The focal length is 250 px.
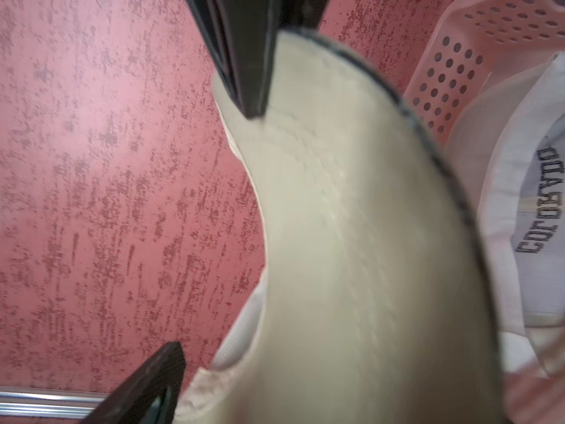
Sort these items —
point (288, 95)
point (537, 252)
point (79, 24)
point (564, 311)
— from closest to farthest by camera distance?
point (288, 95) → point (564, 311) → point (537, 252) → point (79, 24)

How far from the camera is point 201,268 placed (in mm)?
508

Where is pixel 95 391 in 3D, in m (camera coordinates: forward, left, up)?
(0.594, 0.421, -0.380)

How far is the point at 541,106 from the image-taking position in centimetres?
17.3

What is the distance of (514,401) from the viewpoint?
0.619 ft

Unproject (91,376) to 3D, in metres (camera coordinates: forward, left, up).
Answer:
(0.575, 0.416, -0.335)

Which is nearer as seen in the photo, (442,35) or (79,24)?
(442,35)

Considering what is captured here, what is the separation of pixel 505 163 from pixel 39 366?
84.0cm

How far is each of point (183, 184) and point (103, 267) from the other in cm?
21.2

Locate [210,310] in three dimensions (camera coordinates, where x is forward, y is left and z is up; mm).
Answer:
(550, 151, -195)

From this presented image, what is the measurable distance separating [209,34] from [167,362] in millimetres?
95

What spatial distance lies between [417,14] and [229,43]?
1.563 ft

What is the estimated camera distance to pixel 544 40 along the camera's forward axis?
0.697ft

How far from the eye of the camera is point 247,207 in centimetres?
47.2

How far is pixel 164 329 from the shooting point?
1.812ft

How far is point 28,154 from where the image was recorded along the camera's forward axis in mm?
393

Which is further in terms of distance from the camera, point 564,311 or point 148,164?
point 148,164

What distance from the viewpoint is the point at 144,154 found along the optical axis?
0.41 metres

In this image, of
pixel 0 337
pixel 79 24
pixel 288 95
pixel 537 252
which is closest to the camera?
pixel 288 95

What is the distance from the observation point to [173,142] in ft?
1.36

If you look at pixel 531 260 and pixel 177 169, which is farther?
pixel 177 169

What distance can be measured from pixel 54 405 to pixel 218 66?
79.6 cm

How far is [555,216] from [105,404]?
0.926ft
